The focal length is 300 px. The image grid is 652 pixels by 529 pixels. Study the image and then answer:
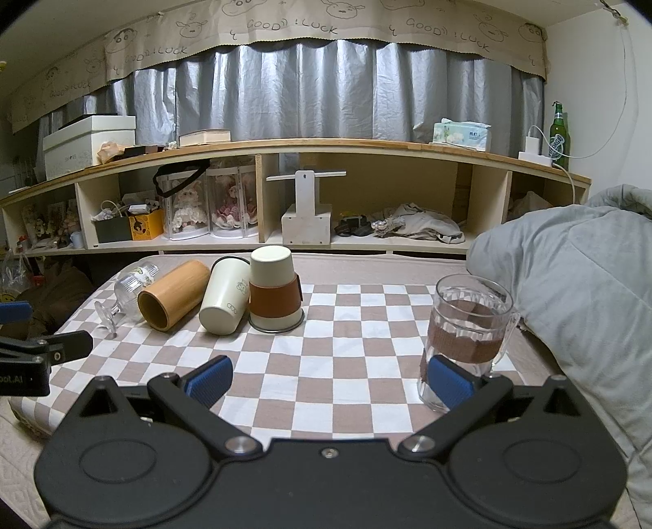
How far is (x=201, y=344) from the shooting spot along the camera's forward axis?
1.280 ft

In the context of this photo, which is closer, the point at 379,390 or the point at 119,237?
the point at 379,390

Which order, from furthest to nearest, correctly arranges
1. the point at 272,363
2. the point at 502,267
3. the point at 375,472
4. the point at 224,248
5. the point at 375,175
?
the point at 375,175 > the point at 224,248 > the point at 502,267 > the point at 272,363 > the point at 375,472

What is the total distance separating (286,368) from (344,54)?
3.390 ft

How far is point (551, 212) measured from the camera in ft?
1.85

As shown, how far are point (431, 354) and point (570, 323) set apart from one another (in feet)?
1.06

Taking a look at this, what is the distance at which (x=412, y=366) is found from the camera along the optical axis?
0.36 metres

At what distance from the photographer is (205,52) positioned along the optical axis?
829 mm

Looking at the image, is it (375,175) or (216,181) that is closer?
(216,181)

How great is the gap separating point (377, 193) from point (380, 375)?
2.593 feet

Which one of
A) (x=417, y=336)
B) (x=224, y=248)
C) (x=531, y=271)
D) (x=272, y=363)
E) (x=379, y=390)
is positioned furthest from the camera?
(x=224, y=248)

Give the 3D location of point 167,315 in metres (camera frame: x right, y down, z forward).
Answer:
(-0.236, 0.047, 0.389)

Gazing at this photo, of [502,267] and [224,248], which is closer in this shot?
[502,267]

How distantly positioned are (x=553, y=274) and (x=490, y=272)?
0.20 meters

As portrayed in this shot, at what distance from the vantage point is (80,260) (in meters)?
0.89

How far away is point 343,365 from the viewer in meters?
0.36

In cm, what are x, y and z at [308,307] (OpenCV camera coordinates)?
(-3.7, 3.9, 47.6)

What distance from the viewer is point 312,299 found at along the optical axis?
1.637ft

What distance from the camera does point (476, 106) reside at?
908 millimetres

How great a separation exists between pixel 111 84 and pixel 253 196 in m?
0.95

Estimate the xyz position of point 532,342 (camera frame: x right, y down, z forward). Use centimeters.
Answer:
(40.5, 12.1, 51.0)

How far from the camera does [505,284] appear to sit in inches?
24.67

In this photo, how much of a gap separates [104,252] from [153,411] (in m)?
1.09
